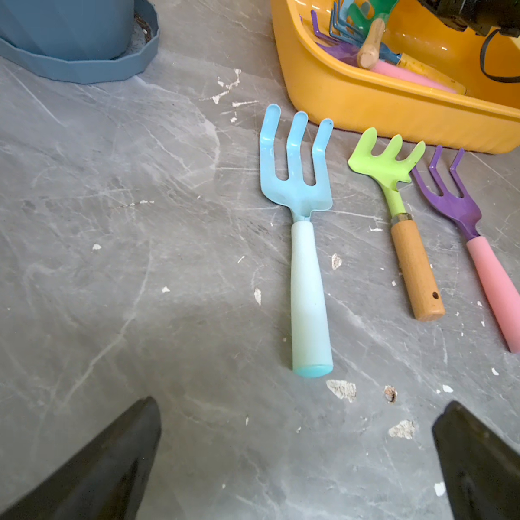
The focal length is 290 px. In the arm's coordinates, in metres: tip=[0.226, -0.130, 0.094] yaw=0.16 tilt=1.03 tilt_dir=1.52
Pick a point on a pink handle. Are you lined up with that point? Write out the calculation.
Pink handle: at (519, 329)
Where the gripper would land if lowered vertically: (243, 422)
Gap right in the image ≈ 0.224 m
Gap up in the image ≈ 0.064 m
Image right, in the arm's axes = (cos(yaw), sin(yaw)) = (cos(0.16), sin(0.16)) = (0.987, 0.159)
Image up, in the arm's axes = (-sin(yaw), cos(yaw)) = (-0.159, 0.987)
Move = gap right * image right + gap up * image up = 0.224 * (0.987, 0.159) + 0.064 * (-0.159, 0.987) = (0.211, 0.099) m
Goal = tip + move = (0.226, -0.130) + (0.211, 0.099) = (0.437, -0.031) m
Length of the move = sqrt(0.211^2 + 0.099^2) = 0.233 m
Lined up (within 0.02 m)? 0.233 >= 0.02, so no
